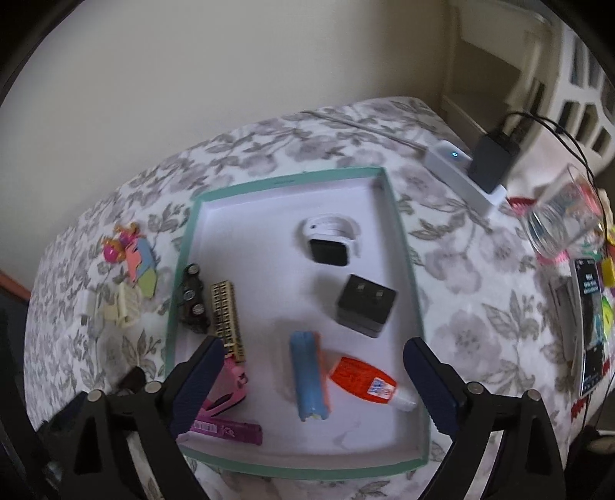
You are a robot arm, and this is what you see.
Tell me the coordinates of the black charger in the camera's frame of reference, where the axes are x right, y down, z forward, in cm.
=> [3.7, 2.3, 15.9]
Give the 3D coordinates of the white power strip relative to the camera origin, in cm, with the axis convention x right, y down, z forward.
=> [18.3, -11.2, 22.3]
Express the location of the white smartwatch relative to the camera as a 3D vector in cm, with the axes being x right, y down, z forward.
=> [1.7, -2.4, 20.4]
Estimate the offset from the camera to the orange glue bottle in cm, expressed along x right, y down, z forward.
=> [4.1, 8.4, 16.5]
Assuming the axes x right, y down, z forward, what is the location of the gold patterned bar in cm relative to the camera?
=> [-7.9, 4.2, 21.0]
